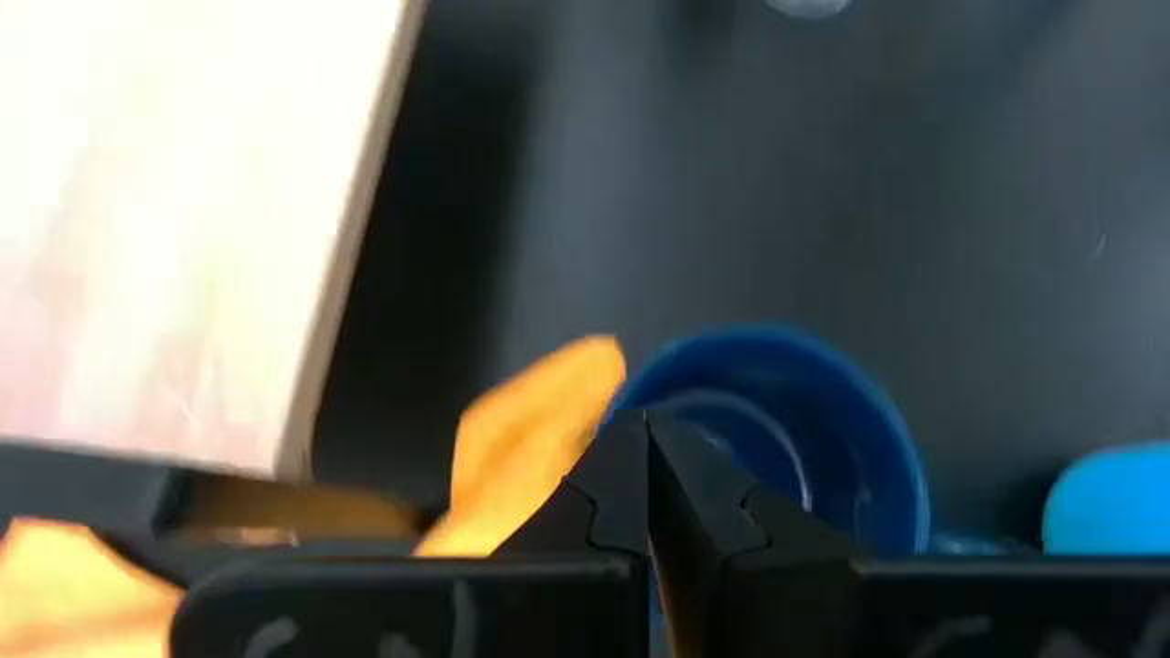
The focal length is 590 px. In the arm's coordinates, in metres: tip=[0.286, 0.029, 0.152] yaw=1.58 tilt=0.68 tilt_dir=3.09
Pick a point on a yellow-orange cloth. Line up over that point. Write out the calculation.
Yellow-orange cloth: pixel (521, 439)
Spot straight below the gripper: (595, 495)
Offset right in the image ≈ -0.031 m
Offset up in the image ≈ 0.021 m
Image right, in the arm's axes = (cos(yaw), sin(yaw)) = (cos(1.58), sin(1.58)) = (-0.009, 1.000)
Image up, in the arm's axes = (-sin(yaw), cos(yaw)) = (-1.000, -0.009)
Move = offset right × image right + offset up × image up = -0.031 × (-0.009, 1.000) + 0.021 × (-1.000, -0.009) = (-0.021, -0.031) m
Target = tip + move = (0.286, 0.029) + (-0.021, -0.031) = (0.265, -0.002) m
Distance to move = √((-0.021)² + (-0.031)²) = 0.037 m
Lined up before the move (within 0.02 m)? 0.037 ≥ 0.02, so no
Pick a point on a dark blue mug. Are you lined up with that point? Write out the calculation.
Dark blue mug: pixel (787, 430)
Spot straight below the gripper: (595, 495)
Offset right in the image ≈ 0.076 m
Offset up in the image ≈ 0.023 m
Image right, in the arm's axes = (cos(yaw), sin(yaw)) = (cos(1.58), sin(1.58)) = (-0.009, 1.000)
Image up, in the arm's axes = (-sin(yaw), cos(yaw)) = (-1.000, -0.009)
Move = offset right × image right + offset up × image up = 0.076 × (-0.009, 1.000) + 0.023 × (-1.000, -0.009) = (-0.024, 0.076) m
Target = tip + move = (0.286, 0.029) + (-0.024, 0.076) = (0.262, 0.105) m
Distance to move = √((-0.024)² + 0.076²) = 0.080 m
Lined up (within 0.02 m)? 0.080 ≥ 0.02, so no
